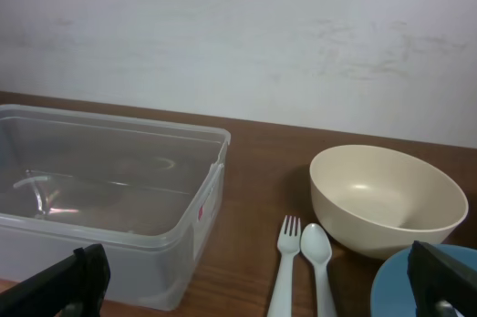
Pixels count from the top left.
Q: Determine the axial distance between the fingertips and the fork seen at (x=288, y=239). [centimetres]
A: 18.8
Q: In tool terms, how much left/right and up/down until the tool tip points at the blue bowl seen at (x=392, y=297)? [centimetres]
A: right 10.9, down 12.5
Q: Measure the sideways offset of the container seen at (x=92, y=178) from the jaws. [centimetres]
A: left 22.7
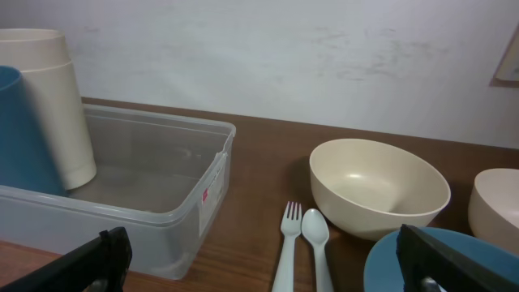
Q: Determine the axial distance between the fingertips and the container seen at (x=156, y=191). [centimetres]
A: 24.7
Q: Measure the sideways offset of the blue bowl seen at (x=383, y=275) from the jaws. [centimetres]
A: right 10.9
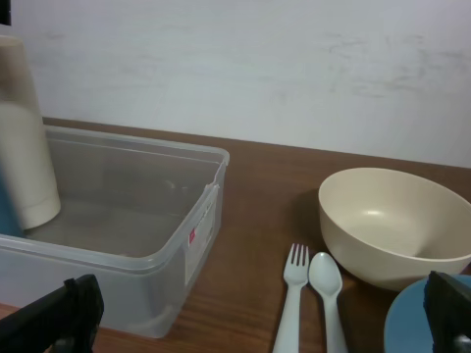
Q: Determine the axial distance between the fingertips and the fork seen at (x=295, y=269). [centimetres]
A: 18.8
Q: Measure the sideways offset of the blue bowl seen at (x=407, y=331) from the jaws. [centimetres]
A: right 10.9
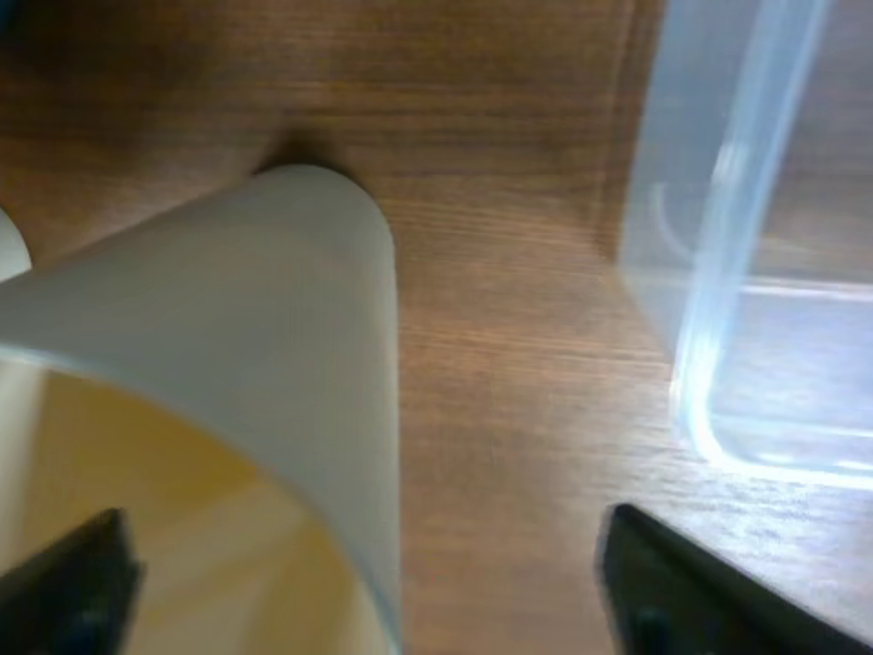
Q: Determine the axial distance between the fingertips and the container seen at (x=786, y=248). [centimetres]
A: 13.0
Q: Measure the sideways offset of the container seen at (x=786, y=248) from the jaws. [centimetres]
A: right 14.7
